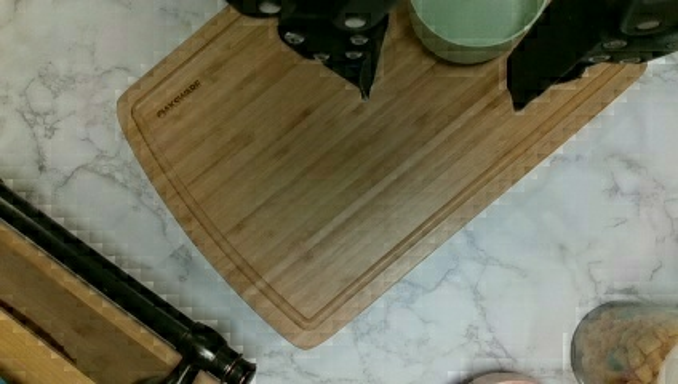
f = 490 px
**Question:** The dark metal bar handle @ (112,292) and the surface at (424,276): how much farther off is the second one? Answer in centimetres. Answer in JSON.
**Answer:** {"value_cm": 7.3}

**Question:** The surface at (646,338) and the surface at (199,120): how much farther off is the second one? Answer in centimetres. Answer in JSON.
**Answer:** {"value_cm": 13.2}

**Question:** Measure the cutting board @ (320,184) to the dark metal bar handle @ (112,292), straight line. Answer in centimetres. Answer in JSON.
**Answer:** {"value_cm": 18.4}

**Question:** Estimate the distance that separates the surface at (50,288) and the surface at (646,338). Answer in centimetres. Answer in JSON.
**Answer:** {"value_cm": 44.6}

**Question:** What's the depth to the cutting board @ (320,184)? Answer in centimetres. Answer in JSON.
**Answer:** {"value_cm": 43.8}

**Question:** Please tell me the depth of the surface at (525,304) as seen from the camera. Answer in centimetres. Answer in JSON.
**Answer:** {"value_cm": 42.7}

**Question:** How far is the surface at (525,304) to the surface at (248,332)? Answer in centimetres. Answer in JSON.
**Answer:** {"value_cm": 24.3}

